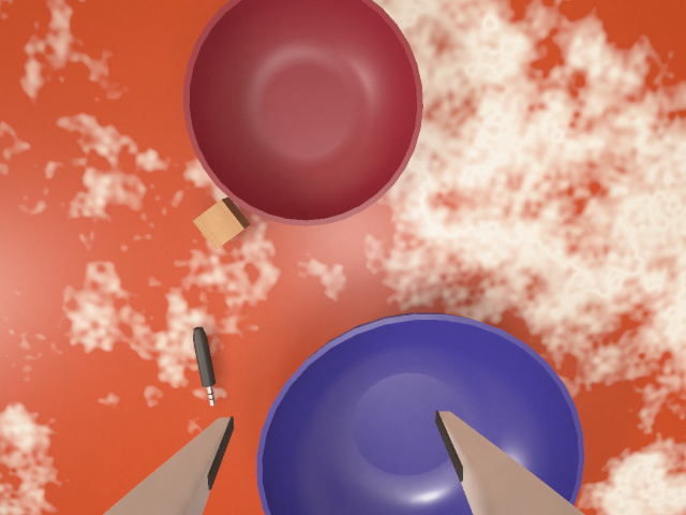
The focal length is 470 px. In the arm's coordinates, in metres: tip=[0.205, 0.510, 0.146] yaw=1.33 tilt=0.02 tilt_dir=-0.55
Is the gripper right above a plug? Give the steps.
Plug: at (204, 362)
Where the gripper would land: (334, 344)
Offset right in the image ≈ -0.078 m
Offset up in the image ≈ -0.022 m
Image right, in the arm's axes = (cos(yaw), sin(yaw)) = (cos(1.33), sin(1.33)) = (0.238, 0.971)
Image up, in the arm's axes = (-sin(yaw), cos(yaw)) = (-0.971, 0.238)
Move = offset right × image right + offset up × image up = -0.078 × (0.238, 0.971) + (-0.022) × (-0.971, 0.238) = (0.003, -0.081) m
Goal = tip + move = (0.205, 0.510) + (0.003, -0.081) = (0.208, 0.429) m
Length of the move = √(0.003² + (-0.081)²) = 0.081 m
Lined up (within 0.02 m)? 0.081 ≥ 0.02, so no
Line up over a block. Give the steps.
Block: at (221, 222)
Where the gripper would land: (334, 344)
Offset right in the image ≈ -0.060 m
Offset up in the image ≈ 0.063 m
Image right, in the arm's axes = (cos(yaw), sin(yaw)) = (cos(1.33), sin(1.33)) = (0.238, 0.971)
Image up, in the arm's axes = (-sin(yaw), cos(yaw)) = (-0.971, 0.238)
Move = offset right × image right + offset up × image up = -0.060 × (0.238, 0.971) + 0.063 × (-0.971, 0.238) = (-0.075, -0.043) m
Goal = tip + move = (0.205, 0.510) + (-0.075, -0.043) = (0.130, 0.467) m
Length of the move = √((-0.075)² + (-0.043)²) = 0.086 m
Lined up to begin with (within 0.02 m)? 0.086 ≥ 0.02, so no
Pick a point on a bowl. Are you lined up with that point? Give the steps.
Bowl: at (388, 430)
Where the gripper would land: (334, 344)
Offset right in the image ≈ 0.032 m
Offset up in the image ≈ -0.072 m
Image right, in the arm's axes = (cos(yaw), sin(yaw)) = (cos(1.33), sin(1.33)) = (0.238, 0.971)
Image up, in the arm's axes = (-sin(yaw), cos(yaw)) = (-0.971, 0.238)
Move = offset right × image right + offset up × image up = 0.032 × (0.238, 0.971) + (-0.072) × (-0.971, 0.238) = (0.078, 0.014) m
Goal = tip + move = (0.205, 0.510) + (0.078, 0.014) = (0.283, 0.524) m
Length of the move = √(0.078² + 0.014²) = 0.079 m
Lined up (within 0.02 m)? 0.079 ≥ 0.02, so no
